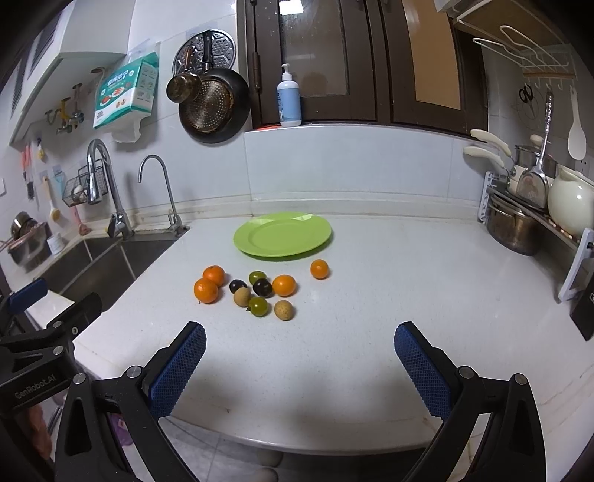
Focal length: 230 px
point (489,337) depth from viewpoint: 23 cm
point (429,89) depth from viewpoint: 46 cm
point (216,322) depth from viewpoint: 31 cm
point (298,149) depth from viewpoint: 56 cm
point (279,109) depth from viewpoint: 52 cm
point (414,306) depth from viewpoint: 31 cm
